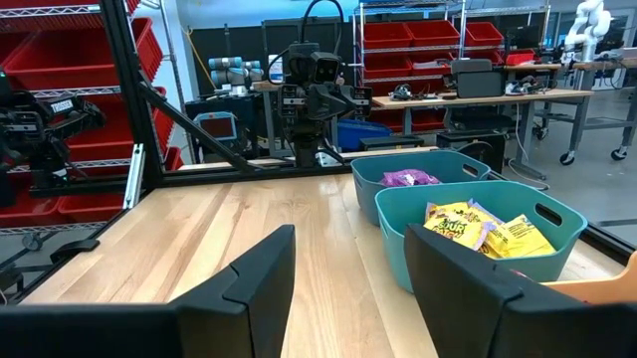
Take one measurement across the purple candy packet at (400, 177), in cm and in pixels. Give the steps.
Actual size ≈ 7.8 cm
Endpoints: (382, 179), (430, 176)
Apparent size = √((430 - 382)² + (179 - 176)²) = 48 px
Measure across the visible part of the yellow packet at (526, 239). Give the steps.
Actual size ≈ 4.0 cm
Endpoints: (509, 249), (539, 232)
Apparent size = √((539 - 509)² + (249 - 232)²) = 34 px
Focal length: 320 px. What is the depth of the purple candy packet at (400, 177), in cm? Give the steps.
Depth = focal length × actual size / apparent size = 320 × 7.8 / 48 = 52.0 cm
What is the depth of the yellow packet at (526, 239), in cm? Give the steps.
Depth = focal length × actual size / apparent size = 320 × 4.0 / 34 = 37.6 cm
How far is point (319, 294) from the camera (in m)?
0.364
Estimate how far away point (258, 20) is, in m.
3.707
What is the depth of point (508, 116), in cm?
315.6
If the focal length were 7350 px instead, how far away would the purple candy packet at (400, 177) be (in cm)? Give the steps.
Depth = focal length × actual size / apparent size = 7350 × 7.8 / 48 = 1194.4 cm
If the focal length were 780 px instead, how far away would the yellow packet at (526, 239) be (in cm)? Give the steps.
Depth = focal length × actual size / apparent size = 780 × 4.0 / 34 = 91.8 cm
